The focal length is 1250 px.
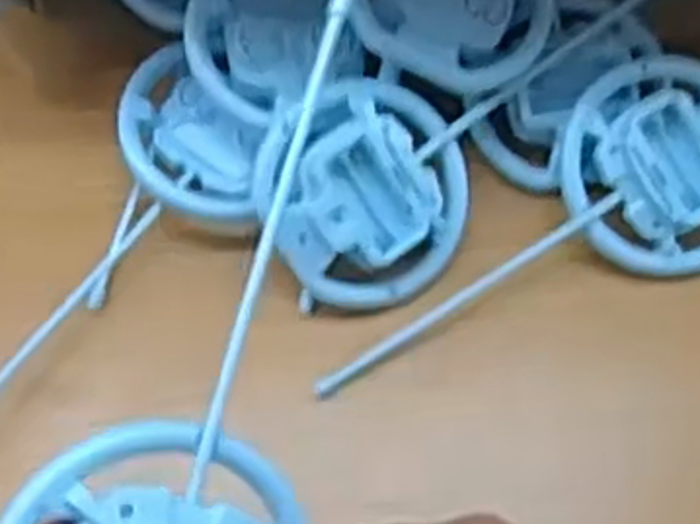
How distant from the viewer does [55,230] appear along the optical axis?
2.064 feet

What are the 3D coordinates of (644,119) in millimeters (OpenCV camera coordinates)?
(139, -67, 588)

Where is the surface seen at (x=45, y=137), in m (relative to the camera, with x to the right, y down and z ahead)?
(-0.156, -0.064, 0.645)

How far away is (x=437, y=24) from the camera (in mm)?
597

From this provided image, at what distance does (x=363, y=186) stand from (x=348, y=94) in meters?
0.046

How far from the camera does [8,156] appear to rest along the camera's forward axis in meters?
0.642

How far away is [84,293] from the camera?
602mm

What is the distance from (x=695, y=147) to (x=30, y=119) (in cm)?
33.4

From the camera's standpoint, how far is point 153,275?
1.995 feet

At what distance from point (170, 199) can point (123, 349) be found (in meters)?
0.075

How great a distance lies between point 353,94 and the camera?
587 mm

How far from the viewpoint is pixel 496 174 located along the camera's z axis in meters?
0.628

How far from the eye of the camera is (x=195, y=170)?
0.612m

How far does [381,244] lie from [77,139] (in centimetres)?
17.7

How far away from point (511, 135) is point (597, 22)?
0.231ft

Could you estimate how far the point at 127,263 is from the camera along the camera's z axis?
0.611 m

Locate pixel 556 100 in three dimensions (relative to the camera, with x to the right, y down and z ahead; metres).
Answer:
(0.103, -0.080, 0.620)

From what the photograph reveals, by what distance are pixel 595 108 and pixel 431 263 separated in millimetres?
108
